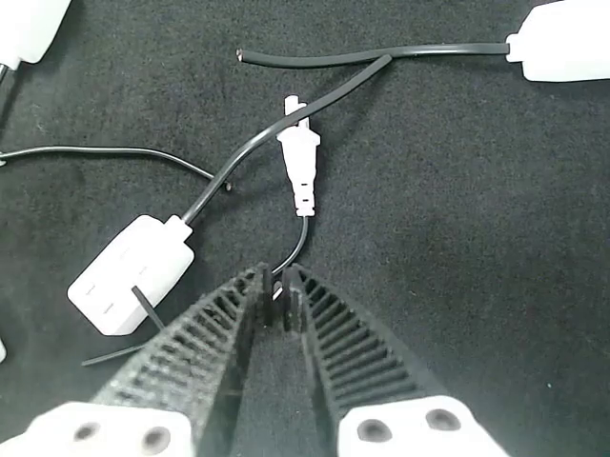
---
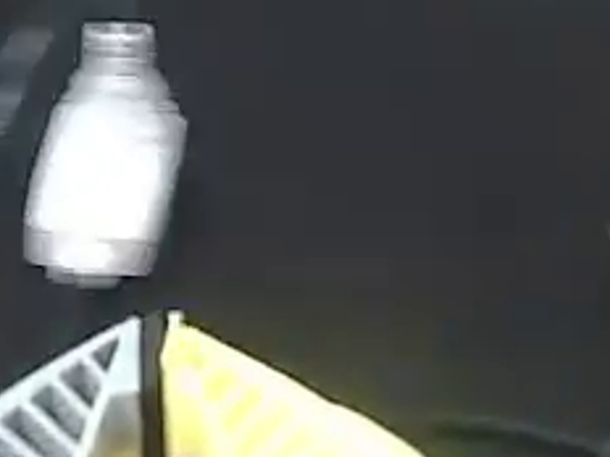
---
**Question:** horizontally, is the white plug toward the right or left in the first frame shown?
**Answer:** left

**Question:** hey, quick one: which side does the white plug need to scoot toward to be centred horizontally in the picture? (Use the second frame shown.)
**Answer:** right

